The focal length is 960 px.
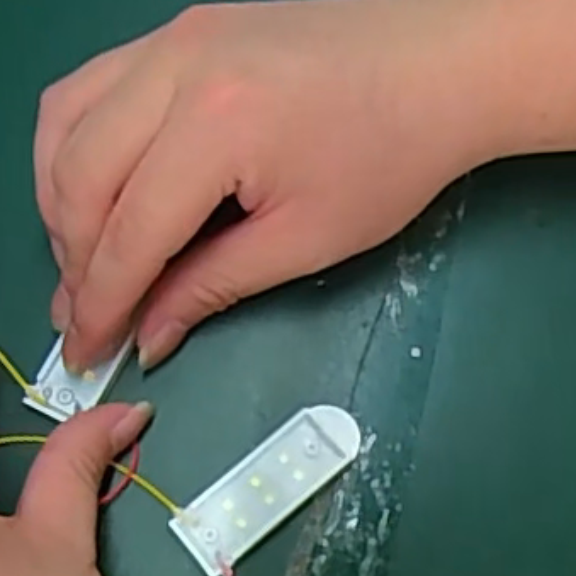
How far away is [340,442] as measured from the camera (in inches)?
10.70

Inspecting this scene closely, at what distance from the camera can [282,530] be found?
26.5cm

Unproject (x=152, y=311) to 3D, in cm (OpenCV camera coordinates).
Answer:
(-3.9, 0.7, 27.2)

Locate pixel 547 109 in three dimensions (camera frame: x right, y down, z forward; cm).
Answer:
(7.0, -4.8, 26.4)

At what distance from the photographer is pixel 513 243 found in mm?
299

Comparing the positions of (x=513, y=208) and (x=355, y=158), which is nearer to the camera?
(x=355, y=158)

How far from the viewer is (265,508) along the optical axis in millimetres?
266

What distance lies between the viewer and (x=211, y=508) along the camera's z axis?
26.6 centimetres

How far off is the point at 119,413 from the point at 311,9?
124 millimetres

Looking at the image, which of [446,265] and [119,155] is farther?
[446,265]

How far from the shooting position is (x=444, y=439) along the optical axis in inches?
10.91

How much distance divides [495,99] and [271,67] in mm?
62

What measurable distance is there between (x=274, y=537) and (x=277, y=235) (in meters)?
0.083

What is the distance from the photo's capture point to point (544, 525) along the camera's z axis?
26.9 centimetres

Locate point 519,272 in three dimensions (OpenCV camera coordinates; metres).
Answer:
(0.070, -0.005, 0.296)

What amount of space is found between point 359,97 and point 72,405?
0.389 ft

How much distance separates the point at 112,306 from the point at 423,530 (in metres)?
0.106

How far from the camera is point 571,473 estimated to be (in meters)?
0.274

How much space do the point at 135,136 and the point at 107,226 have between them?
0.080 ft

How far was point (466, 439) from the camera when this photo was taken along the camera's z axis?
277mm

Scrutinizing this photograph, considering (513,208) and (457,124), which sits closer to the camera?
(457,124)
